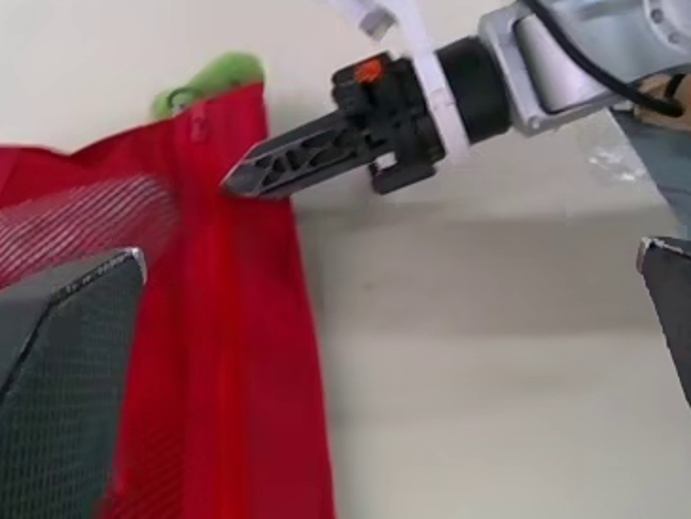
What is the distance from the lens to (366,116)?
31.6 cm

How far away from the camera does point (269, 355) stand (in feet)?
0.986

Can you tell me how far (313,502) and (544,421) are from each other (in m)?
0.096

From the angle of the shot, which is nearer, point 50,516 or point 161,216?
point 50,516

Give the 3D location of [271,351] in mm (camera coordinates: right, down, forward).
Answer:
(-30, 37, 302)

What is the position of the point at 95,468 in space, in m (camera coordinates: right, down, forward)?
(-0.028, 0.023, 0.083)

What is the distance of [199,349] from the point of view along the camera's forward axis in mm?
298

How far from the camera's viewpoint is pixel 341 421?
29.9 cm

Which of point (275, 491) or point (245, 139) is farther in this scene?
point (245, 139)

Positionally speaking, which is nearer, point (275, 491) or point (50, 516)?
point (50, 516)

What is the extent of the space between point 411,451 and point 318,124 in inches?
5.64

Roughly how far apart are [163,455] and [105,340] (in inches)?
7.65

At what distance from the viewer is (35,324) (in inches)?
2.80

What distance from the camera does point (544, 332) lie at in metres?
0.322

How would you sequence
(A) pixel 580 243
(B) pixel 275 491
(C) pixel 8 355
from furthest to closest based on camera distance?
1. (A) pixel 580 243
2. (B) pixel 275 491
3. (C) pixel 8 355

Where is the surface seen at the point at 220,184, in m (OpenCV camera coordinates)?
(-0.059, -0.035, 0.347)

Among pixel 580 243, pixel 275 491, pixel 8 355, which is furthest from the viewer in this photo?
pixel 580 243

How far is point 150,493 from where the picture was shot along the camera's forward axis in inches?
10.24

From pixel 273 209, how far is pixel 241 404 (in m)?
0.100

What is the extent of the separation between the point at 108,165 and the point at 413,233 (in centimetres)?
15.8

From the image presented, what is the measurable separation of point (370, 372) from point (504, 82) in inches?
5.29

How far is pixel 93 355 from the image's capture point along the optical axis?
0.083 m

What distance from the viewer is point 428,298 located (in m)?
0.337
